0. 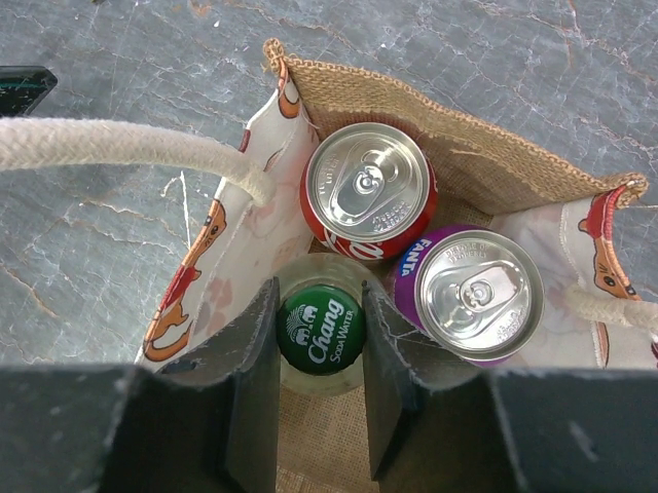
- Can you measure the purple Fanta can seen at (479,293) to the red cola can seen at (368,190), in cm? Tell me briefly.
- It's about 6.4 cm.
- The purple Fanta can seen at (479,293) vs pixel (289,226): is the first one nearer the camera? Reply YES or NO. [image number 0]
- YES.
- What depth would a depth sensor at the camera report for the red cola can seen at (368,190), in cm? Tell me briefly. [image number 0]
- Depth: 17.4 cm.
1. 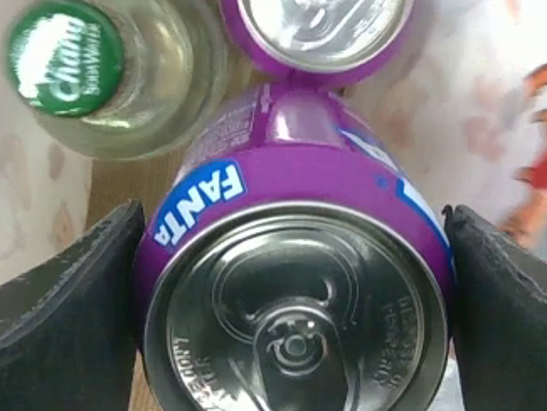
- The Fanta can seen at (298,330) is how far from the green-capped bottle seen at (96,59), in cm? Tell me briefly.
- Around 7.4 cm, point to point.
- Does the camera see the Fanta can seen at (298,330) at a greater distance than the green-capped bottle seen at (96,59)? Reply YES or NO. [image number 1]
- NO.
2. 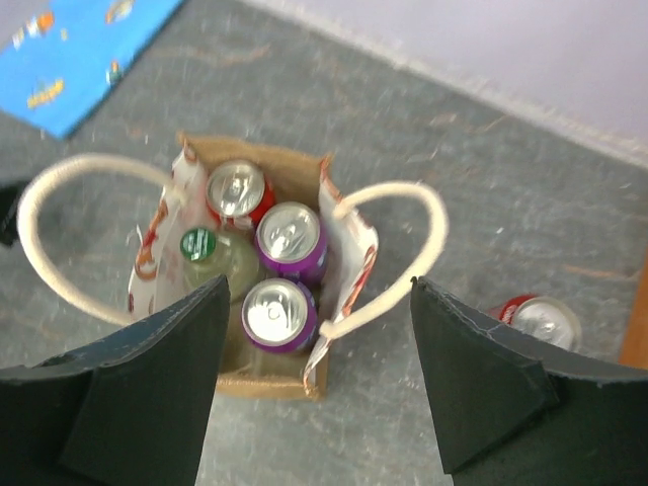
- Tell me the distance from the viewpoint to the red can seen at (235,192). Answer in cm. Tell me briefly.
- It's 35.9 cm away.
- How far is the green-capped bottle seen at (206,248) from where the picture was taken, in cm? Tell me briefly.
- It's 28.7 cm away.
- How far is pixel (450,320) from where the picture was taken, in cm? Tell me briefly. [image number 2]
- Its depth is about 10.4 cm.
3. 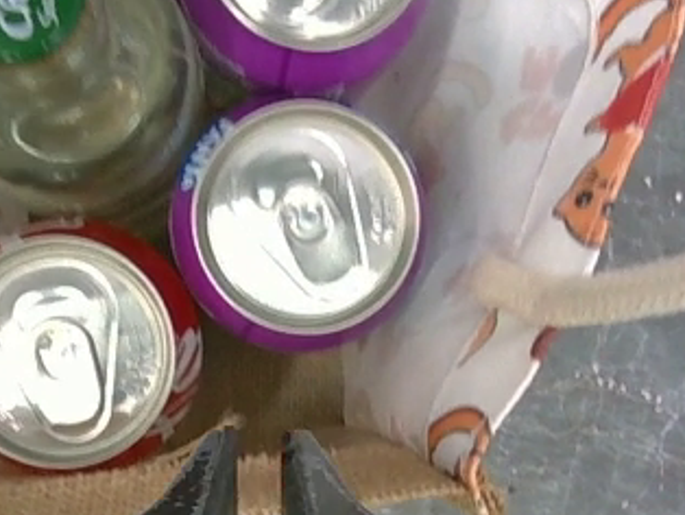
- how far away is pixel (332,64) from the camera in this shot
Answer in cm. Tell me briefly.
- The camera is 21.8 cm from pixel (332,64).
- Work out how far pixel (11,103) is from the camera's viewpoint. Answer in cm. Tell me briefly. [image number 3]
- About 17.7 cm from the camera.
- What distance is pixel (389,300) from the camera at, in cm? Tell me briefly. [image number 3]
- It's 21.3 cm away.
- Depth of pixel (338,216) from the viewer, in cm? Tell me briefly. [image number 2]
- Somewhere near 33.5 cm.
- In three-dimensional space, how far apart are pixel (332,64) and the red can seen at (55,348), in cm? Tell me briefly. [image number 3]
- It's about 9.7 cm.
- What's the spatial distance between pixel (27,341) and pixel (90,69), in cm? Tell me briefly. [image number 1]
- About 8.0 cm.
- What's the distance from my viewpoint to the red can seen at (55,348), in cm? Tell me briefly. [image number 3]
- 19.3 cm, roughly.
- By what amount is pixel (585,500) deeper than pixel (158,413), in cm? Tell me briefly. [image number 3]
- Around 13.3 cm, I think.
